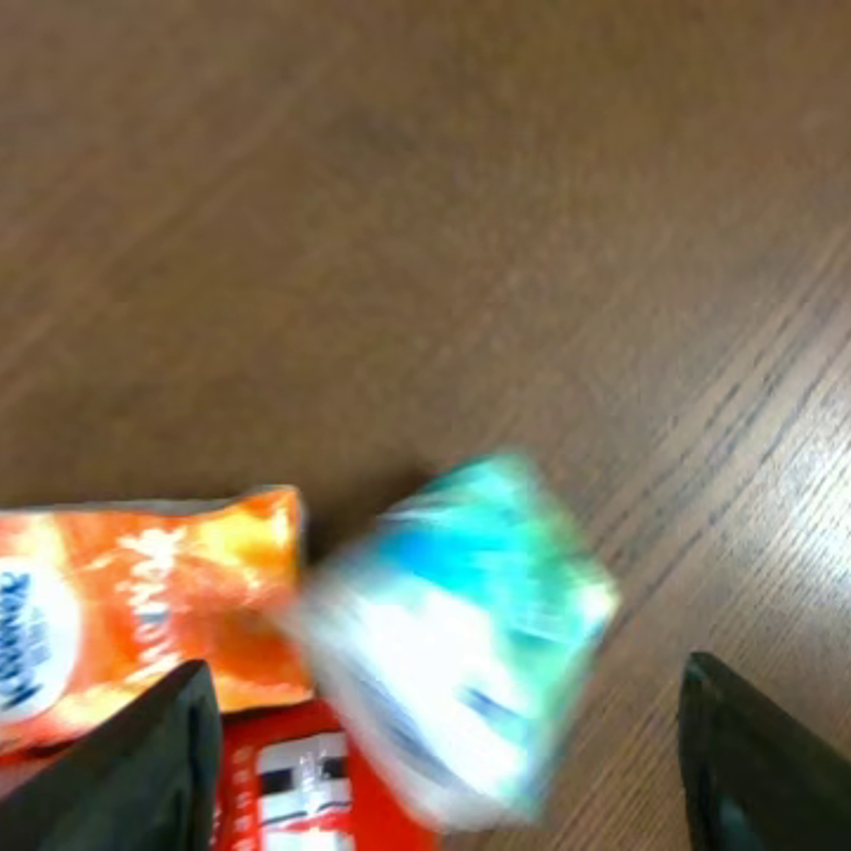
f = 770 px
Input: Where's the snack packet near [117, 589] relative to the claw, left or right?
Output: I'd say left.
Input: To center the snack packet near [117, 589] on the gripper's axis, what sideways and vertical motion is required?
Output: The gripper should go 7.4 cm left and 3.5 cm down.
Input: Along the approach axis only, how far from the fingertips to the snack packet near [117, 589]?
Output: It's 6.5 cm.
